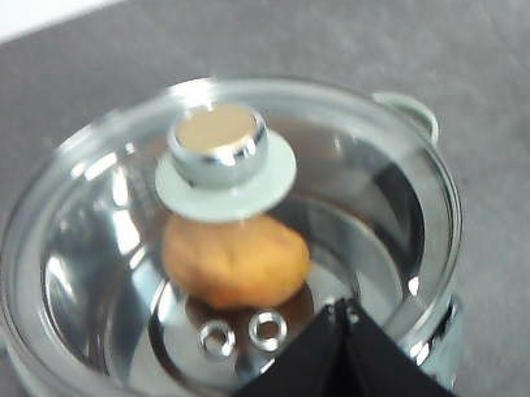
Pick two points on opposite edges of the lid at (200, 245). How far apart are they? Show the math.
Actual size: about 23.6 cm
Edge pixels: (2, 313), (444, 164)
Apparent size = sqrt((444 - 2)^2 + (313 - 164)^2) = 466 px
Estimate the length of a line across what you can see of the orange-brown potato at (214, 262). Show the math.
Actual size: about 8.5 cm
Edge pixels: (163, 262), (309, 262)
Apparent size = 309 - 163 = 146 px
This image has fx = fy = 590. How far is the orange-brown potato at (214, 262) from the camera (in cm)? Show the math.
Distance from the camera = focal length * actual size / apparent size = 590 * 8.5 / 146 = 34.3 cm
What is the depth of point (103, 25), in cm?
71.1
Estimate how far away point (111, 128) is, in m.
0.361
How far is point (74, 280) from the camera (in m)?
0.328
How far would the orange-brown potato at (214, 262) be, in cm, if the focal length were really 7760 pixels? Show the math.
Distance from the camera = focal length * actual size / apparent size = 7760 * 8.5 / 146 = 451.8 cm
